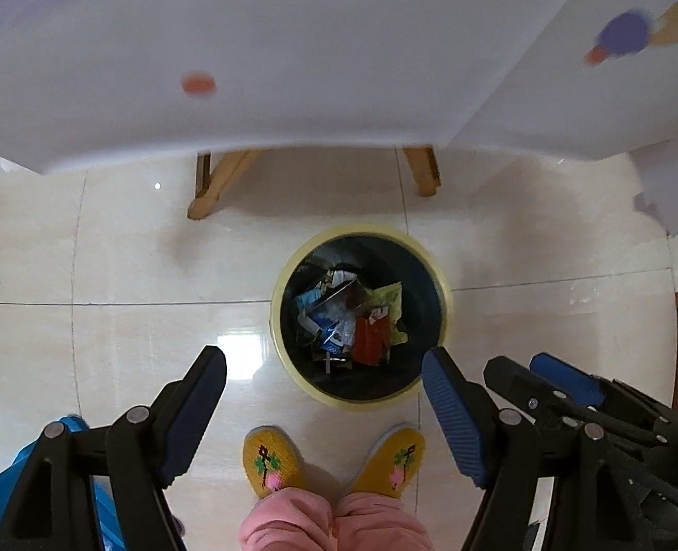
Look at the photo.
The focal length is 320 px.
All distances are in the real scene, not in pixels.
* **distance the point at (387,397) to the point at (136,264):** 52 centimetres.
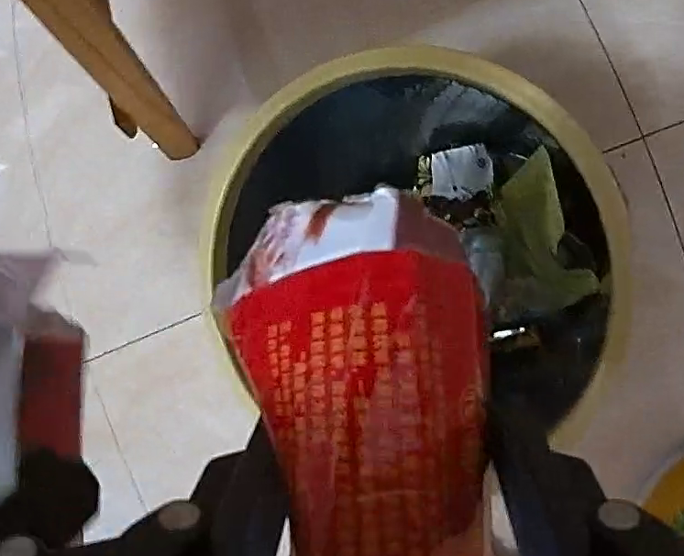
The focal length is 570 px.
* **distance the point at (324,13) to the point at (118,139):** 33 centimetres.
